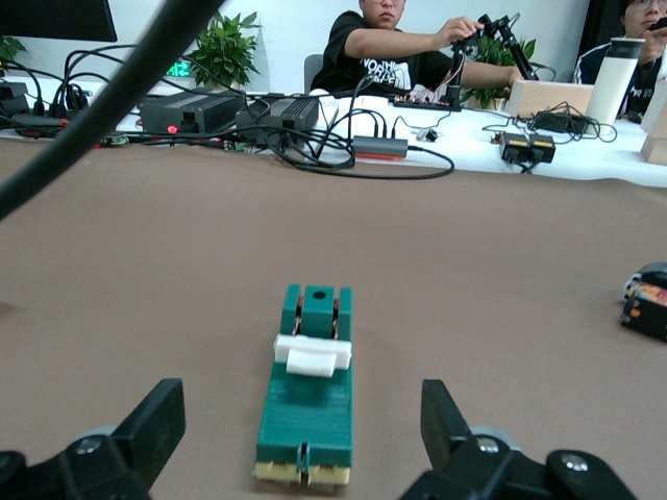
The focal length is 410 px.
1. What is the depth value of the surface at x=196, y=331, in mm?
283 mm
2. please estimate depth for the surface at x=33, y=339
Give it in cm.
26.7 cm
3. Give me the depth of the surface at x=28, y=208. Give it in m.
0.439 m
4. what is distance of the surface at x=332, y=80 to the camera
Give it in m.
1.607 m
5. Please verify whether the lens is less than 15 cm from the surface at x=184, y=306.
no
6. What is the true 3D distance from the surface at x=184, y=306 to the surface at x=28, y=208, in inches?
10.8 in
